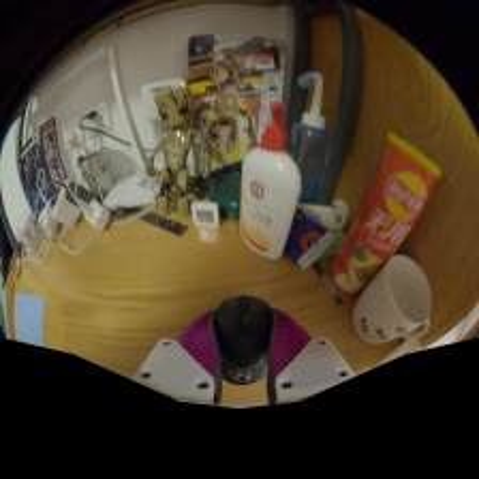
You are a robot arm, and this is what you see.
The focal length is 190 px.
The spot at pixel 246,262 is 0.0 cm above the table.
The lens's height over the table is 22.0 cm.
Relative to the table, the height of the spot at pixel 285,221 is 7.7 cm.
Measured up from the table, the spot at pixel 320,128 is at 16.4 cm.
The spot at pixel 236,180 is 3.4 cm above the table.
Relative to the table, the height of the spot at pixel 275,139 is 16.6 cm.
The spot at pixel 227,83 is 22.8 cm above the table.
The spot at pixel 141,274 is 0.0 cm above the table.
